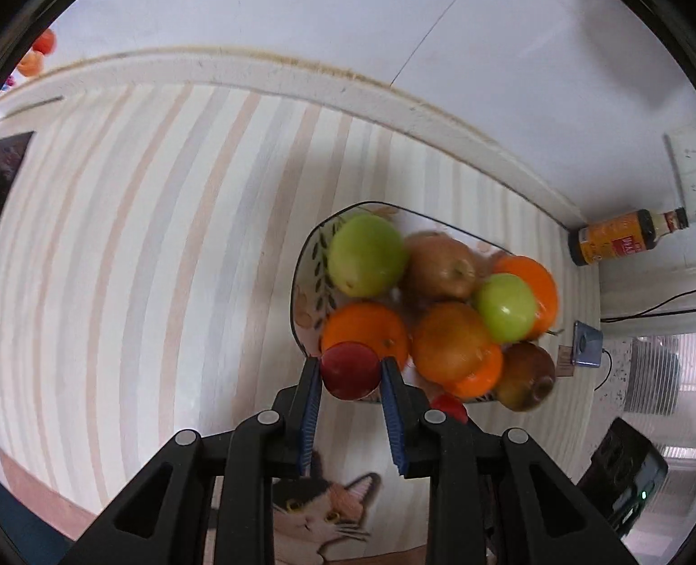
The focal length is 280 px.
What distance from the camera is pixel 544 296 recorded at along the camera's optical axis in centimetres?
20.2

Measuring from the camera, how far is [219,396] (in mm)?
183

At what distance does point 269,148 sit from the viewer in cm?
22.5

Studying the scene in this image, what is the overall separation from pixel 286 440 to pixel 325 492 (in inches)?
7.41

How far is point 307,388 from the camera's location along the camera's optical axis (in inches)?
3.60

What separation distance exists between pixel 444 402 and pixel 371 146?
24.3cm

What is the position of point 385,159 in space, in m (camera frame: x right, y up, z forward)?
(0.038, 0.125, 0.261)

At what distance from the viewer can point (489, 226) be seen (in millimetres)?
298

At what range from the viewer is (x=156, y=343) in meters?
0.173

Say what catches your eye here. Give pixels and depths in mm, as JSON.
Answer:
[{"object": "pale striped tablecloth", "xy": [143, 257], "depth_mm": 178}, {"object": "plate", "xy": [311, 252], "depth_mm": 197}, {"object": "small red fruit", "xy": [350, 371], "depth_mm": 111}]

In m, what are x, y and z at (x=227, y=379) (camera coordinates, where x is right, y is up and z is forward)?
(-0.092, -0.073, 0.187)

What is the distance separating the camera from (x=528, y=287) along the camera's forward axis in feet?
0.572

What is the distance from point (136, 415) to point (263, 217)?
0.652ft

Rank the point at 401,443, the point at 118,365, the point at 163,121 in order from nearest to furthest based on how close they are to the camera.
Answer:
the point at 401,443
the point at 118,365
the point at 163,121

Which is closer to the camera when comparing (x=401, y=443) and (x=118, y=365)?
(x=401, y=443)

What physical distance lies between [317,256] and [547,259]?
0.347 meters

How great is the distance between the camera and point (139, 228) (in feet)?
0.587
